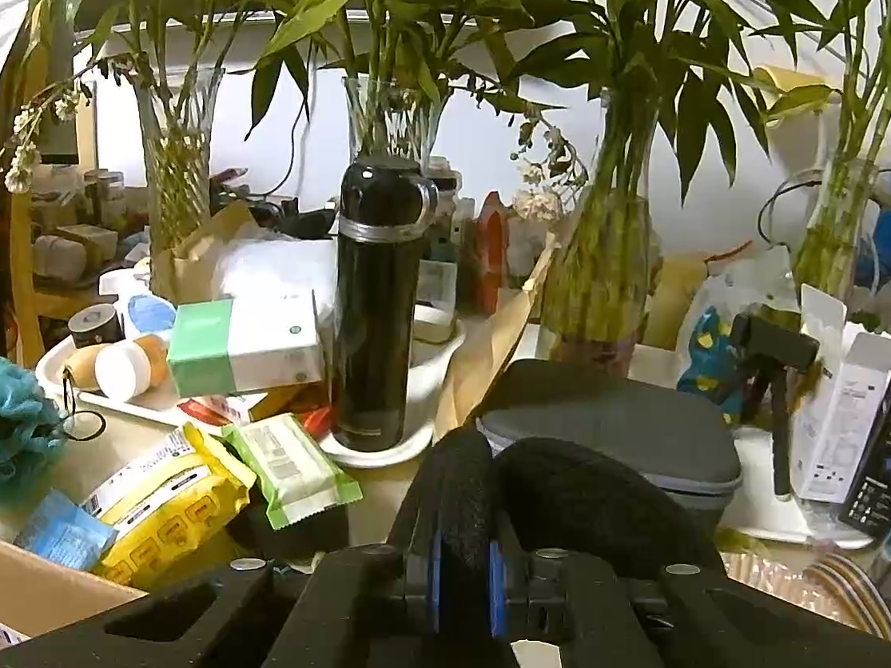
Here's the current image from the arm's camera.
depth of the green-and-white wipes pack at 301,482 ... 38.0 cm
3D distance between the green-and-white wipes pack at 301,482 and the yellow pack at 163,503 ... 9.5 cm
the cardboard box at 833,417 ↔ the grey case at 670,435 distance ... 16.1 cm
